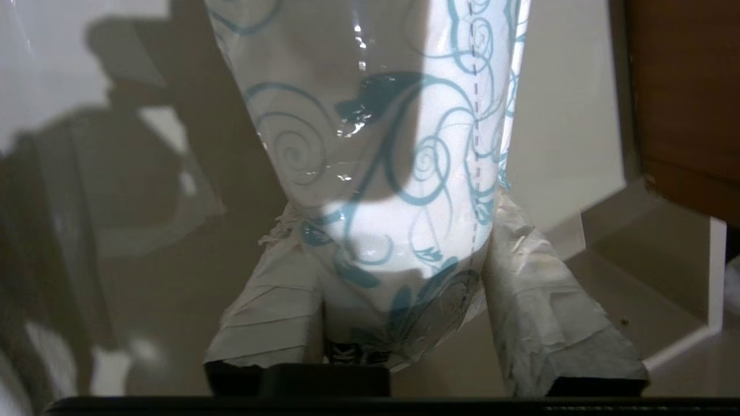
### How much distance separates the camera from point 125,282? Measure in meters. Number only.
0.302

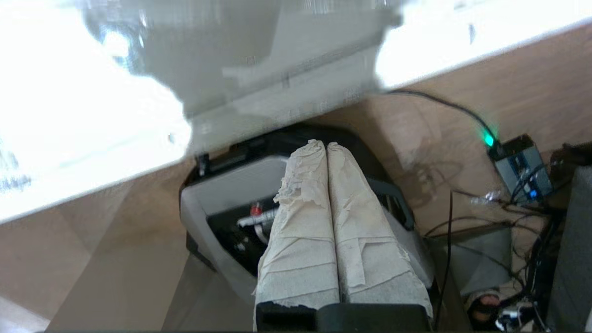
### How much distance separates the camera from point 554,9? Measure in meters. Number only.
0.247

